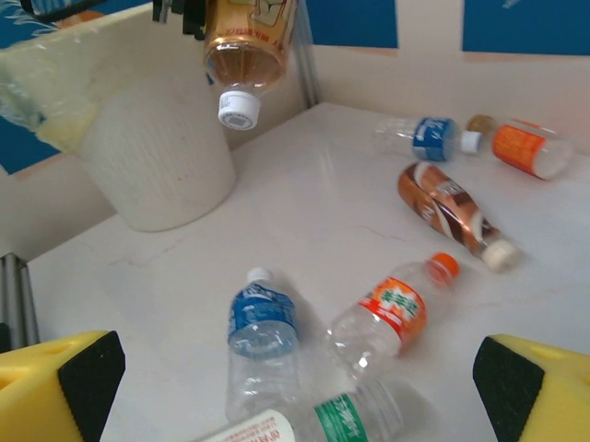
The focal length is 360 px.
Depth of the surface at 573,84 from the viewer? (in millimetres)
Roughly 472 mm.
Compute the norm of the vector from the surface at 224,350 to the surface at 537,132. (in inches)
Looks like 18.3 in.
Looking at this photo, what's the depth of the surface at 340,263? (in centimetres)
44.5 cm.
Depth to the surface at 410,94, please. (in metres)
Looks like 0.688 m.
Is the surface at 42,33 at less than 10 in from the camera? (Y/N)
N
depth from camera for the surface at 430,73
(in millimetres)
630 mm, roughly.
